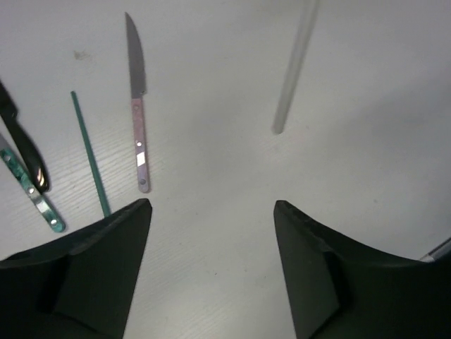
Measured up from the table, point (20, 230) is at 0.0 inches.
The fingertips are 7.2 inches off the table.
